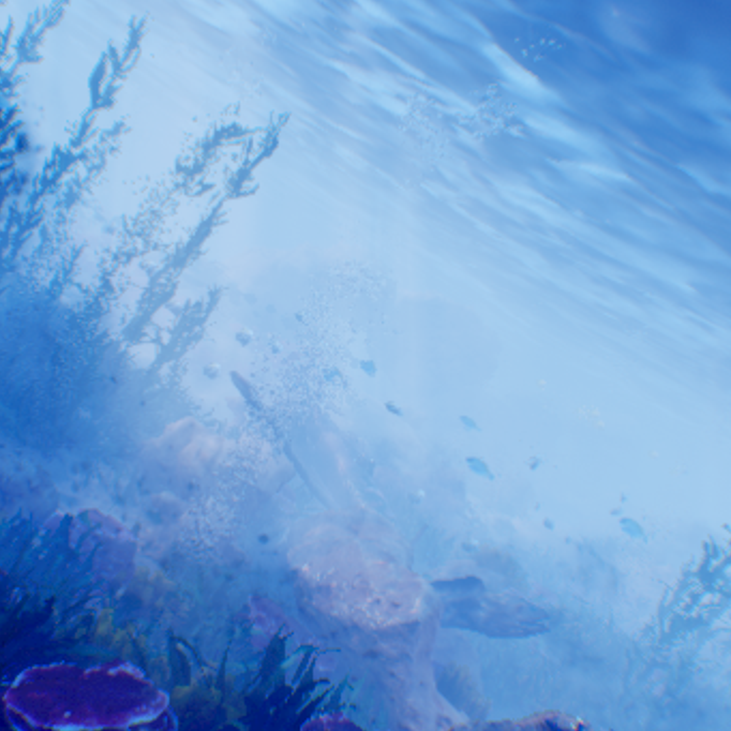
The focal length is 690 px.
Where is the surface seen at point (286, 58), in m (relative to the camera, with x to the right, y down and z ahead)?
(-3.18, -12.01, 26.26)

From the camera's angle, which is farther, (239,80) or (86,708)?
(239,80)

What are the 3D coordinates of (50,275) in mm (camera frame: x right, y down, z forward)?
(-13300, -3820, 27836)

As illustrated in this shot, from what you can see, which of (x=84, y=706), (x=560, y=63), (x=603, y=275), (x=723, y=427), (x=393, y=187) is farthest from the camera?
(x=723, y=427)

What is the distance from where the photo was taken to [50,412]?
46.0 ft

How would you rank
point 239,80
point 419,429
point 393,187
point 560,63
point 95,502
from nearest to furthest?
point 95,502 → point 560,63 → point 239,80 → point 393,187 → point 419,429

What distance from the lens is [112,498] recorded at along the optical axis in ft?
47.9

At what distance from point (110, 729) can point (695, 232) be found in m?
20.4

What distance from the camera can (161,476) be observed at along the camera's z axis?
1495cm

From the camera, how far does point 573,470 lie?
6283cm

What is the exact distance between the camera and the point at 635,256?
25603 mm

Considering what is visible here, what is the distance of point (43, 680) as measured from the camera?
4.41m

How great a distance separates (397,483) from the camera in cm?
2484

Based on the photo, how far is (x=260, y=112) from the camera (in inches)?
1519

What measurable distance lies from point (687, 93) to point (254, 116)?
3152cm

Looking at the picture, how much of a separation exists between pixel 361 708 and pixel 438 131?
19.6 metres

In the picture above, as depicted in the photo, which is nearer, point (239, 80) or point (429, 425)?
point (239, 80)

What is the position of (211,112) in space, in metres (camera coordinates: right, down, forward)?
(-11.26, -18.29, 48.17)

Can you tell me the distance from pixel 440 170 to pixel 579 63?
47.1ft

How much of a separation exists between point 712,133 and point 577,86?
3.11 metres

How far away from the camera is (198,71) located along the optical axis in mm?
37529

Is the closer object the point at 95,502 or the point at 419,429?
the point at 95,502

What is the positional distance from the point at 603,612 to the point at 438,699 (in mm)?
17842
